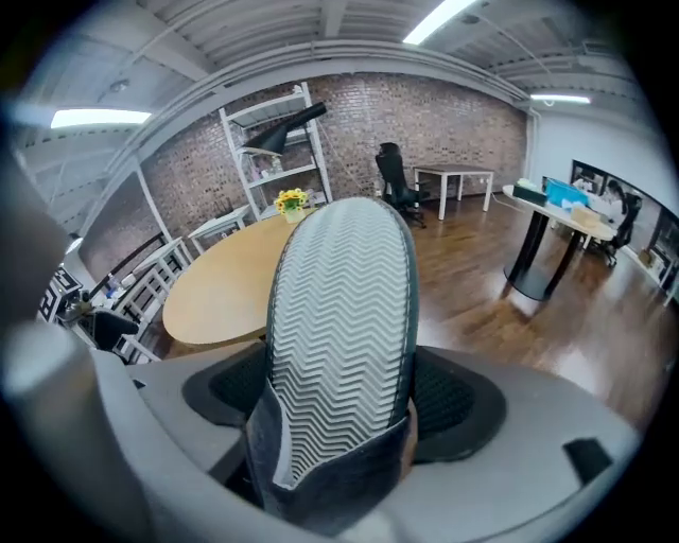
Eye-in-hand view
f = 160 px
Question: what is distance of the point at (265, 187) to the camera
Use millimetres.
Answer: 2378 mm

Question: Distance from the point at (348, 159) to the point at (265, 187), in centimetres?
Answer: 145.2 cm

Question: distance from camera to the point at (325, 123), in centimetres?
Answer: 197.9 cm

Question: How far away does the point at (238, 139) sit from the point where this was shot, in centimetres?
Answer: 182.5 cm

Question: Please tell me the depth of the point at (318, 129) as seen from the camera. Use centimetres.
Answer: 202.4 cm

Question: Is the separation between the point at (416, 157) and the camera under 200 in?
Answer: yes

